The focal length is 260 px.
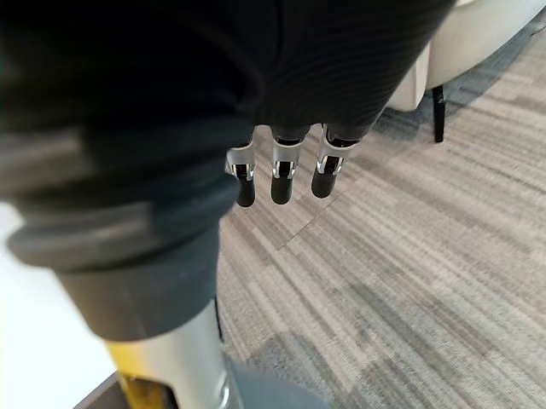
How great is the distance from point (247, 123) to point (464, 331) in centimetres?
57.4

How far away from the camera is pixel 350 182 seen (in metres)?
0.701

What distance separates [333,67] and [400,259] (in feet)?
1.904

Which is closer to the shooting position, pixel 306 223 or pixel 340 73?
pixel 340 73

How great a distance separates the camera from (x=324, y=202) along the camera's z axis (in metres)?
0.708

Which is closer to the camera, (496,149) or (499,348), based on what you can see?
(499,348)

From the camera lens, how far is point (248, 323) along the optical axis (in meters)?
0.641

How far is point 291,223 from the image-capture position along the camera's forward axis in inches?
28.49

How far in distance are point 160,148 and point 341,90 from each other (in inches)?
2.00

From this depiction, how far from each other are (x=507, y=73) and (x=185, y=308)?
943 millimetres

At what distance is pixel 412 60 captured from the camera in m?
0.067

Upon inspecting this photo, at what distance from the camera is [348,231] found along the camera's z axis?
637 millimetres

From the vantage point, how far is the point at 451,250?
522mm

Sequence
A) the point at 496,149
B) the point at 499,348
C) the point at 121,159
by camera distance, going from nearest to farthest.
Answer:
the point at 121,159 → the point at 499,348 → the point at 496,149

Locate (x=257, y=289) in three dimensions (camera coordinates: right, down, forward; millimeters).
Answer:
(-20, 196, 675)

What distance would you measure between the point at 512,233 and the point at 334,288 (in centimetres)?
35.7

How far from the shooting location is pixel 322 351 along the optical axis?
534mm

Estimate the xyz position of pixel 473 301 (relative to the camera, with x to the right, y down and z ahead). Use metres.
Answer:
(0.381, 0.158, 0.467)

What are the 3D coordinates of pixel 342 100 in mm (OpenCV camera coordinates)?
(22, -33, 74)

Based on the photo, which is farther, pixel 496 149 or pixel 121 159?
pixel 496 149

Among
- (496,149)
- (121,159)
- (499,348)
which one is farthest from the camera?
(496,149)

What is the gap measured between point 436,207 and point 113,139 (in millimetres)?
670

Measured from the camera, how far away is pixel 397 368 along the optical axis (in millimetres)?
468
